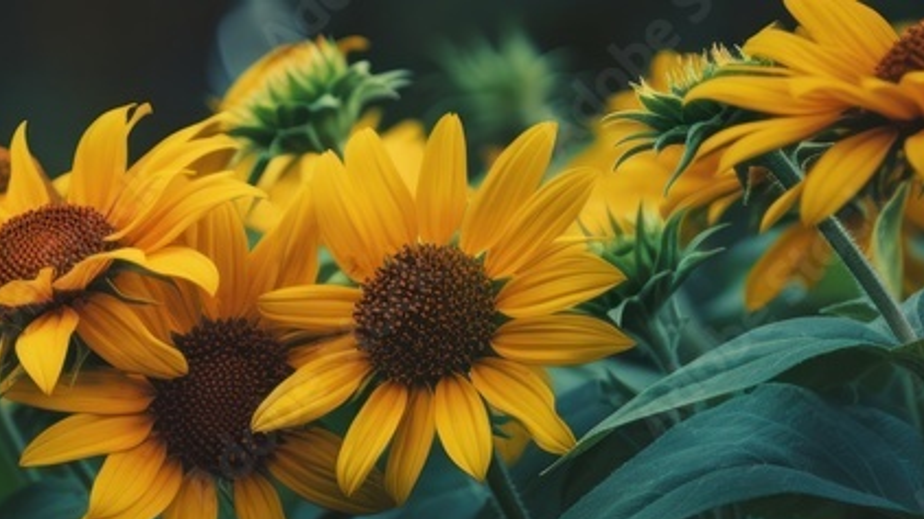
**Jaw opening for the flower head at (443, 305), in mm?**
104 millimetres

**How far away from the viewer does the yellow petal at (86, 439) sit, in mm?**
617 millimetres

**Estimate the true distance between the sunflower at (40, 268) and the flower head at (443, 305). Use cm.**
10.3 centimetres

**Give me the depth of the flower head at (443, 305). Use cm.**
60.2 centimetres

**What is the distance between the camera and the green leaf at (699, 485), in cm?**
54.4 centimetres

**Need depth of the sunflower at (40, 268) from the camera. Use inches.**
24.3 inches

